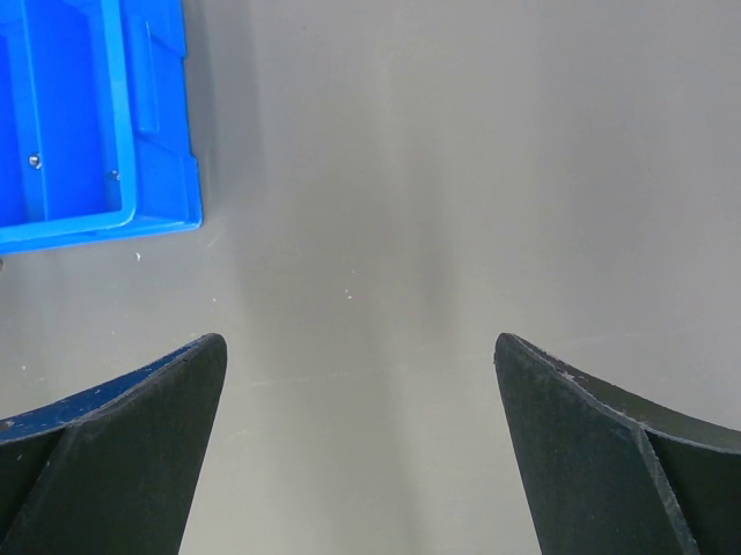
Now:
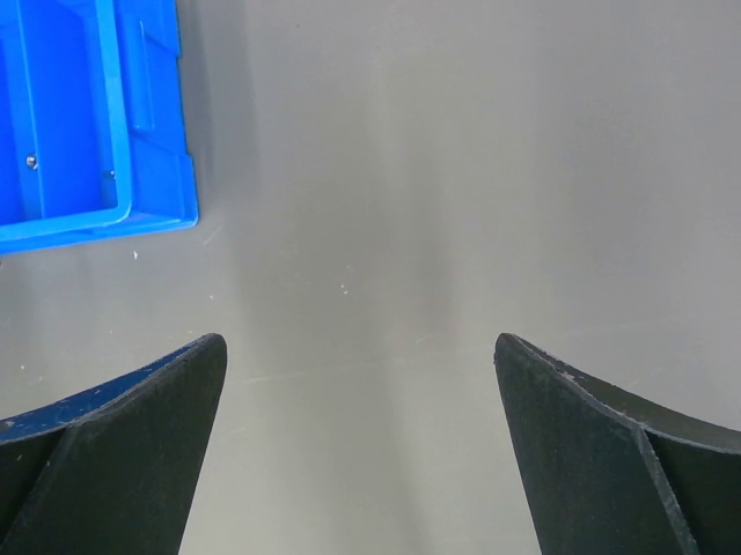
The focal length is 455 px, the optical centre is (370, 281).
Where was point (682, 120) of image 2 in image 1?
[689, 129]
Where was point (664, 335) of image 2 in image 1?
[668, 345]
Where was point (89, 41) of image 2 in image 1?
[94, 40]
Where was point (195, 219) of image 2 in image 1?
[198, 221]
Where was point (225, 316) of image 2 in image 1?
[226, 318]
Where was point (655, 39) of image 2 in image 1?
[664, 48]
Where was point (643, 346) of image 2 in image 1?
[647, 355]
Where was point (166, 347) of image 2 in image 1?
[167, 349]
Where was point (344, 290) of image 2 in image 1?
[347, 295]
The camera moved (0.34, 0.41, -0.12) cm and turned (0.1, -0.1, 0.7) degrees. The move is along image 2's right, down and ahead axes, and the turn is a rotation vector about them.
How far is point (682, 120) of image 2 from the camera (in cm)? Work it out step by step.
In image 1: (689, 129)
Lens distortion: small
Without the rotation = (689, 129) rotated by (-0.1, 0.1, -0.7) degrees = (688, 126)
Disparity in x = 688 - 682 = 6 px, too small to triangulate
Depth ~ 29.1 cm
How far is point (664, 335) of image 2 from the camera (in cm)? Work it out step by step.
In image 1: (668, 345)
Lens distortion: small
Without the rotation = (668, 345) rotated by (-0.1, 0.1, -0.7) degrees = (670, 342)
Disparity in y = 342 - 335 = 7 px, too small to triangulate
Depth ~ 29.6 cm
